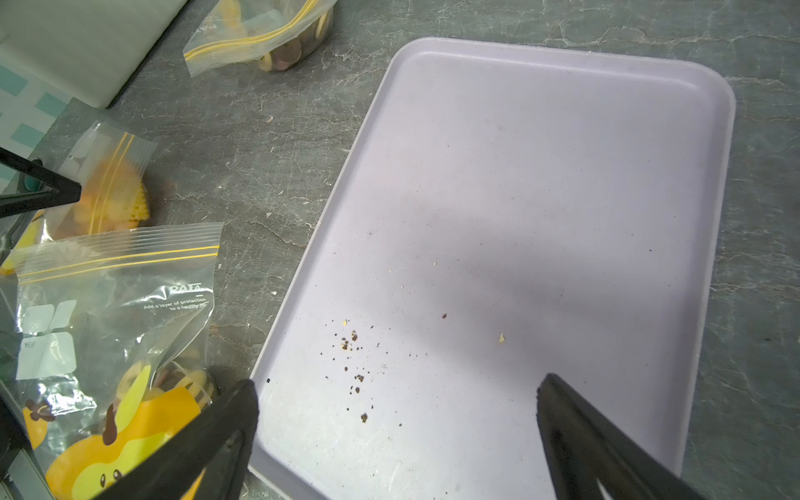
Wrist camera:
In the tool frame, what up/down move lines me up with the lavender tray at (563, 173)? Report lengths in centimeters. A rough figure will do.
The gripper's vertical error to the lavender tray at (563, 173), expressed in its own frame, is 3 centimeters up.

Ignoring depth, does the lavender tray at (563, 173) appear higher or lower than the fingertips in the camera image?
In the camera image, the lavender tray at (563, 173) appears higher than the fingertips.

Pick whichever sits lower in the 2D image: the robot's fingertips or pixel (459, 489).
In the 2D image, pixel (459, 489) appears lower than the robot's fingertips.

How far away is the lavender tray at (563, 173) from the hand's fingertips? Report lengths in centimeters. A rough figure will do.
The fingertips are 21 centimeters from the lavender tray at (563, 173).

